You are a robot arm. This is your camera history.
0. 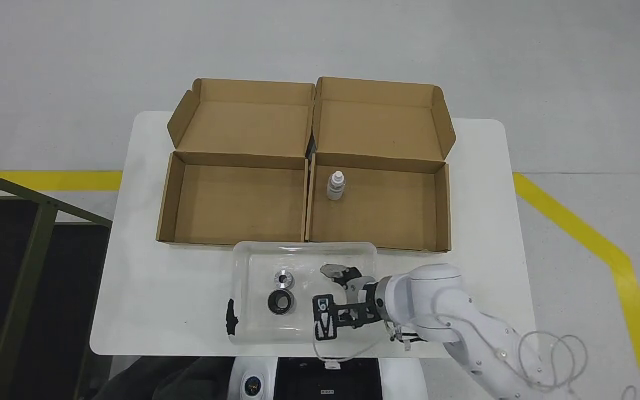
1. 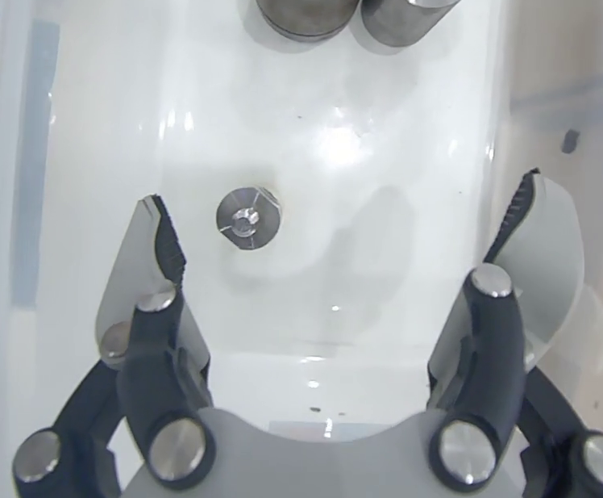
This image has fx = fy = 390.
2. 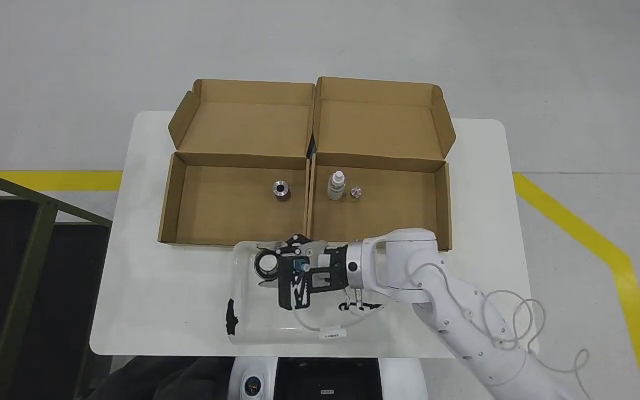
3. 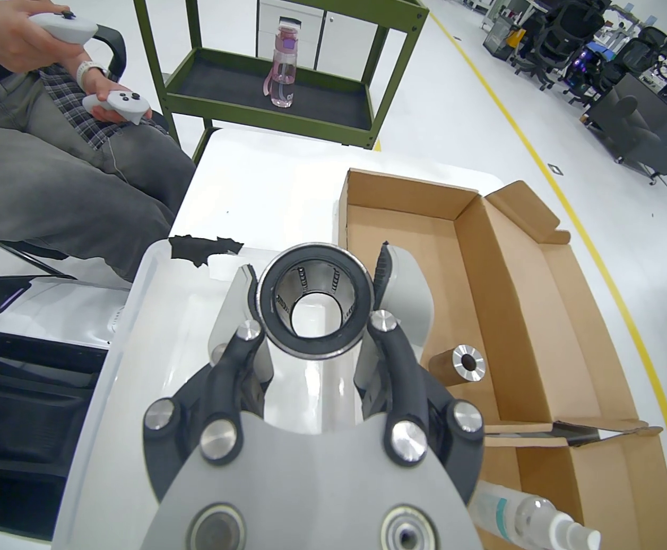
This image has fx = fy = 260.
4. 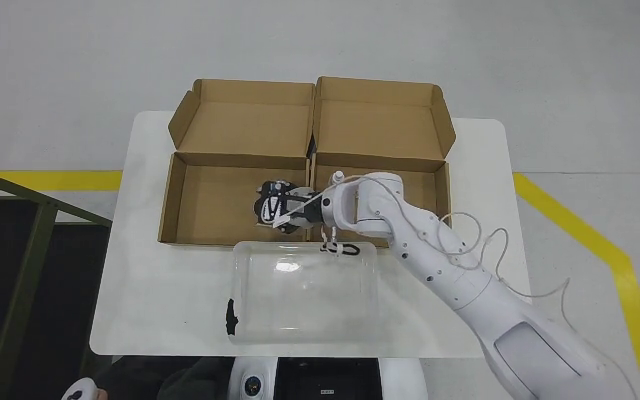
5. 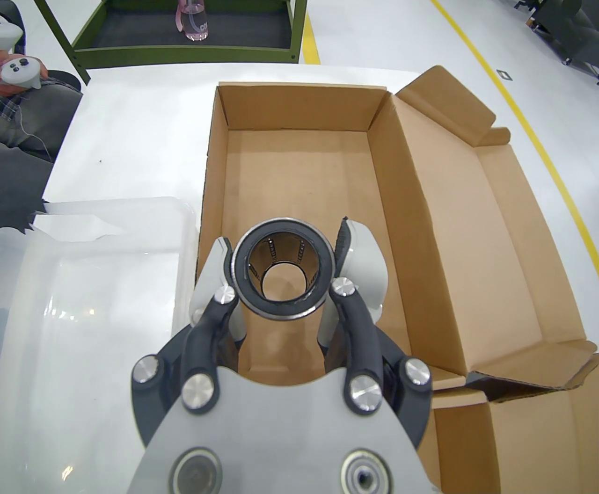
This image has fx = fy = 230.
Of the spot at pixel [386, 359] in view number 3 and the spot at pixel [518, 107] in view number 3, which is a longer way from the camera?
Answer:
spot at pixel [518, 107] in view number 3
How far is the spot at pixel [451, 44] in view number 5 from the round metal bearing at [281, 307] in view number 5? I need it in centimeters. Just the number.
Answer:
248.3
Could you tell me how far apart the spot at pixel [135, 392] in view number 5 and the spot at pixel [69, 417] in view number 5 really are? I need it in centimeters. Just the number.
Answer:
24.8
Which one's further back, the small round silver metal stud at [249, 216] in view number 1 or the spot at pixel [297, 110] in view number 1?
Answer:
spot at pixel [297, 110] in view number 1
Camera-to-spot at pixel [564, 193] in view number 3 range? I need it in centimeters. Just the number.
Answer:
174.7
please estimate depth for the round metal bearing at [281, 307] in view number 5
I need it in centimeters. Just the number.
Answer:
10.0
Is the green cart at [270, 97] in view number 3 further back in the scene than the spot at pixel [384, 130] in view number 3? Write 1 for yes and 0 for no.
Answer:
0
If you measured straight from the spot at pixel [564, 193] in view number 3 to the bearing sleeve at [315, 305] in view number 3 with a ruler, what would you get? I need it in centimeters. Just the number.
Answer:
229.2
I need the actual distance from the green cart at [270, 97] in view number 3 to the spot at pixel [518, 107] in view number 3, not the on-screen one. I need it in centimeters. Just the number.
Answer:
273.9
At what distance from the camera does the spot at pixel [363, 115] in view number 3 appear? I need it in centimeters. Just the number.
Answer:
90.1
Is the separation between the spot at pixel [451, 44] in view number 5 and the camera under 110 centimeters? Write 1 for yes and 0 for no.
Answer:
0
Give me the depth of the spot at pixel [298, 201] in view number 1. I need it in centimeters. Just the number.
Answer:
19.8
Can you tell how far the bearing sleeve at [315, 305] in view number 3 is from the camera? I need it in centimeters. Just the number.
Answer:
32.9
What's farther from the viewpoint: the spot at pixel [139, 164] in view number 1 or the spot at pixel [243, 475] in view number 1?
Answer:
spot at pixel [139, 164] in view number 1
